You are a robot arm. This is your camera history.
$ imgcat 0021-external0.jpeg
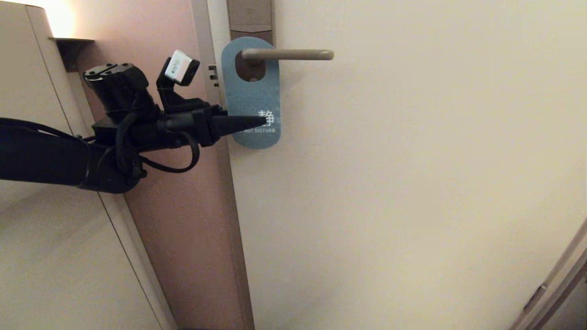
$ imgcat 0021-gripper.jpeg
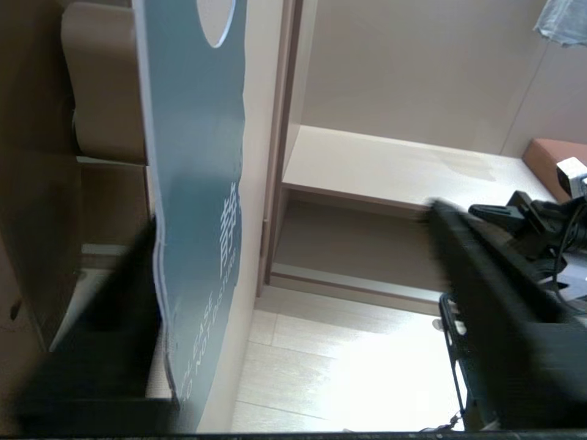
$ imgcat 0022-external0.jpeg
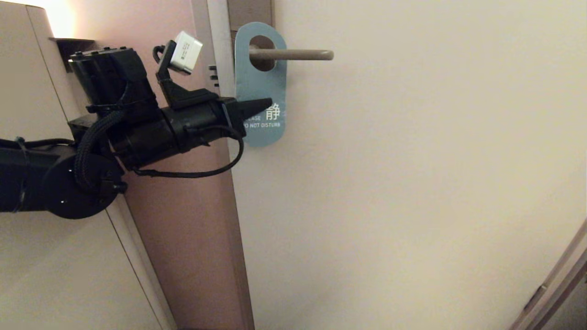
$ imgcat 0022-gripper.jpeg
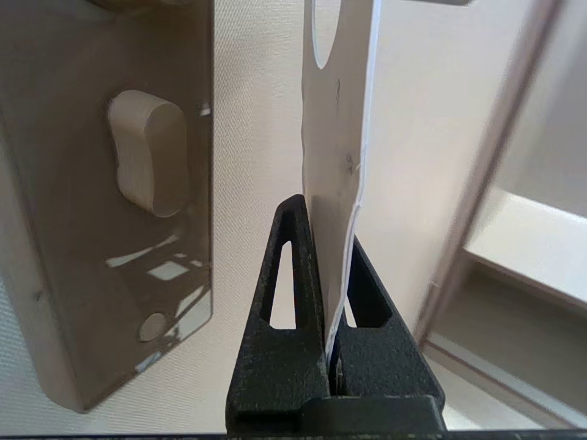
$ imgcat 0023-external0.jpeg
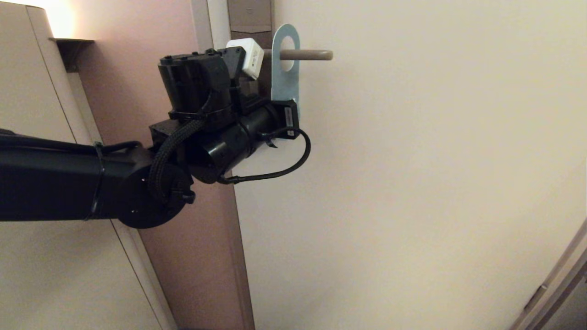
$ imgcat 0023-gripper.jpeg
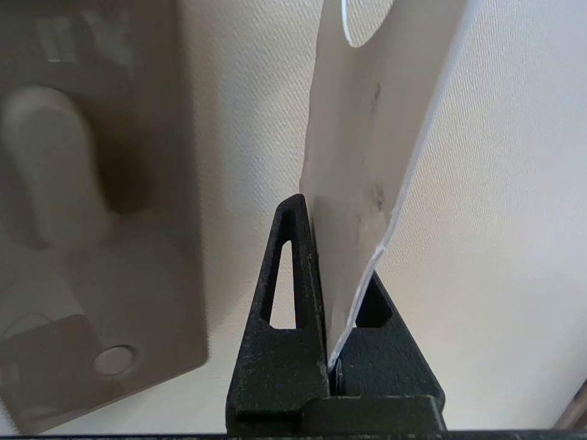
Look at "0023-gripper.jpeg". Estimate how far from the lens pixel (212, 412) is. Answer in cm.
About 21 cm
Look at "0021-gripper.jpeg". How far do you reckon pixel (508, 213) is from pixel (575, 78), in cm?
About 114 cm
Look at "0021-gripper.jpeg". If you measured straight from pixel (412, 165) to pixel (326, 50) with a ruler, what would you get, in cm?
About 51 cm
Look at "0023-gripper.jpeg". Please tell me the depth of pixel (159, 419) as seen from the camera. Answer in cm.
About 19 cm
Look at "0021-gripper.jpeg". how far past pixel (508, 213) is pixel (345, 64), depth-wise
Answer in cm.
About 87 cm
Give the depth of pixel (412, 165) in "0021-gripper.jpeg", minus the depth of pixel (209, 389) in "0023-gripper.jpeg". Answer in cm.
121 cm
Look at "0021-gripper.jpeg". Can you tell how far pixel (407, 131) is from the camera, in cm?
About 156 cm
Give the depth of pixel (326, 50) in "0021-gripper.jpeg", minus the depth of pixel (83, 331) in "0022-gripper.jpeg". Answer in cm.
130 cm
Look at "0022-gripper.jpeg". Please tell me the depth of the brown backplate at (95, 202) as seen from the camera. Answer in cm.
About 11 cm
